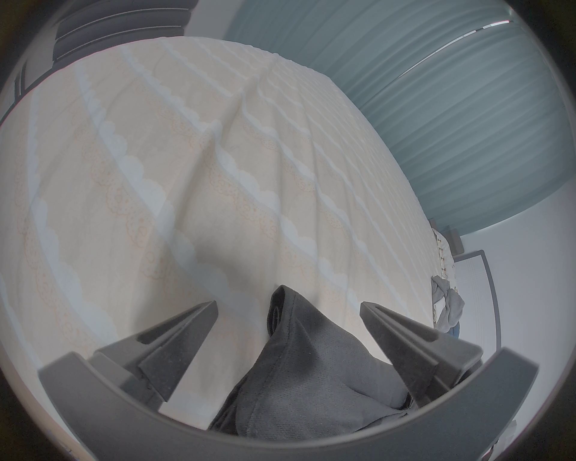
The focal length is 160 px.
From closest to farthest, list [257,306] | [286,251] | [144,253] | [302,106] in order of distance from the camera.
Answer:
[144,253]
[257,306]
[286,251]
[302,106]

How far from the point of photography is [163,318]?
66 mm

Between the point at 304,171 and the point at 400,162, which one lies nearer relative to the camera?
the point at 304,171

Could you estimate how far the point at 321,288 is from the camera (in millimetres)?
141

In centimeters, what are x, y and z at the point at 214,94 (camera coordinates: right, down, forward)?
(-9.1, -17.1, 14.5)

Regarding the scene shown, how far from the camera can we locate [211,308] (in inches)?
3.14

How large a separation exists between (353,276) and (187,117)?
24.9 centimetres

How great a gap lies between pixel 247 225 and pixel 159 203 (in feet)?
0.211

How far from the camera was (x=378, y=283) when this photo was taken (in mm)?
206

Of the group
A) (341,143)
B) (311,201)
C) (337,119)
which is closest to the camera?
(311,201)

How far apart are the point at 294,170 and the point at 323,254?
0.098 metres

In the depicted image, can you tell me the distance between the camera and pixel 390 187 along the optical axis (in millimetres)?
436

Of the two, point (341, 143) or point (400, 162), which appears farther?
point (400, 162)

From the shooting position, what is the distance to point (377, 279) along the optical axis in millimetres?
206

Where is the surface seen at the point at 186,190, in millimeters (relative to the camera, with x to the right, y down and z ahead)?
(-69, -28, 95)

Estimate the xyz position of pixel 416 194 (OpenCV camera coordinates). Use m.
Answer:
(1.278, -0.349, 1.231)

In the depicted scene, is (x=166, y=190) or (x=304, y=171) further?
(x=304, y=171)

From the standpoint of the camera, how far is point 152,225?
7.8 centimetres

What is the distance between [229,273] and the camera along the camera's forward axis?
99 mm

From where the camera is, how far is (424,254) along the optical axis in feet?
1.682

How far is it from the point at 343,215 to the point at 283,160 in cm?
10.5

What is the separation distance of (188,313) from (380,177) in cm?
50.5

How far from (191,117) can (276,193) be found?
0.381 ft
